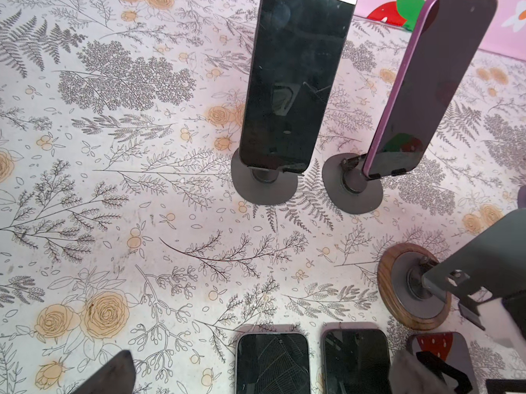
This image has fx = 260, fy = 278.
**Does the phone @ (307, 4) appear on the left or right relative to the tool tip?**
Should be right.

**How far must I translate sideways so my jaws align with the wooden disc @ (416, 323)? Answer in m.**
I'd say 0.172 m to the right.

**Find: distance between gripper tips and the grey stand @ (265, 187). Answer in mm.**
235 mm from the fingertips.

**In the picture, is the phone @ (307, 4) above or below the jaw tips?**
In the picture, the phone @ (307, 4) is above the jaw tips.

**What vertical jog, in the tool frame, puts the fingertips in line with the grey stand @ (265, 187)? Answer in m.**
You'd move 0.025 m down.

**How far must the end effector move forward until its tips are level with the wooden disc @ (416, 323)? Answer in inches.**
Roughly 5.7 in.

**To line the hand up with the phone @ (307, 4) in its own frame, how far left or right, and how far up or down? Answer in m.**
Move 0.035 m to the right and 0.132 m up.

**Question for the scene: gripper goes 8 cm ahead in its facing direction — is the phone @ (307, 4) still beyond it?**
yes

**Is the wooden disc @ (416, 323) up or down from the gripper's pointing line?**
Move down.

